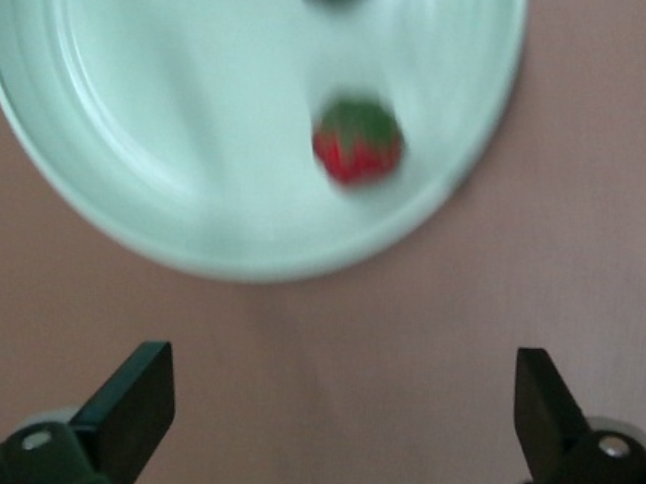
Right or left: which way to slide the gripper toward the plate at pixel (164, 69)?
left
wrist cam: the strawberry at pixel (358, 142) above or below the jaws' center line, how far
6.5cm up
Up or down, in the image from the gripper's camera, to point the fingers at the plate?
up
How far across, left or right, is the strawberry at pixel (358, 142) from the jaws?
0.2cm right
Compute the distance along the gripper's forward axis from the finger tips to the plate.
7.0cm
